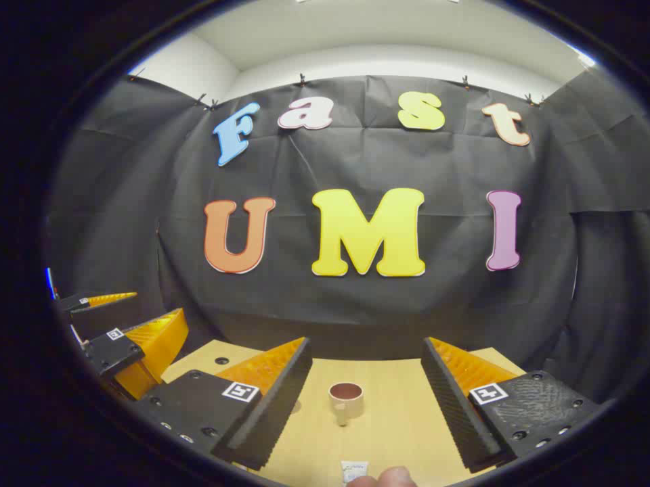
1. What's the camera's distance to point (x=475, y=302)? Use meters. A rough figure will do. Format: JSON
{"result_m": 0.58}
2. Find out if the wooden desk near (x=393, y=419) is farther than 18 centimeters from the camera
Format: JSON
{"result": true}
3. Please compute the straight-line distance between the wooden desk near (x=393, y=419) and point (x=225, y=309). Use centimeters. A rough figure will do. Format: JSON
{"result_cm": 72}
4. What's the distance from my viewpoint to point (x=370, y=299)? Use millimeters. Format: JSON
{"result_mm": 657}
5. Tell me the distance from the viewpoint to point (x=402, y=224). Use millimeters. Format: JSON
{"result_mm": 639}
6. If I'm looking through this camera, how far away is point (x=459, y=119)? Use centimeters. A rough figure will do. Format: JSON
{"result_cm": 60}
